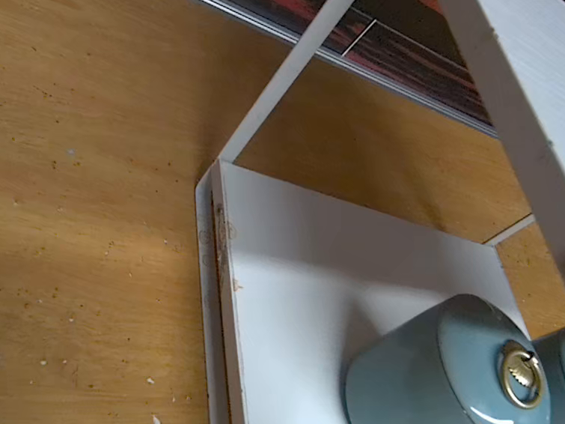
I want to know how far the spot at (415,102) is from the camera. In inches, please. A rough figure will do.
That's 27 in.
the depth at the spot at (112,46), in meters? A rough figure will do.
It's 0.37 m away.
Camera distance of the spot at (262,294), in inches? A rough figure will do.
Somewhere near 11 in.
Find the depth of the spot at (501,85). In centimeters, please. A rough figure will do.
Roughly 16 cm.
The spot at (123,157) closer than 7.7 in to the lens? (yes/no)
no
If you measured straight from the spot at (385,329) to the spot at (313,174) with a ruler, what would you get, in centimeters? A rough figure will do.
About 15 cm apart.
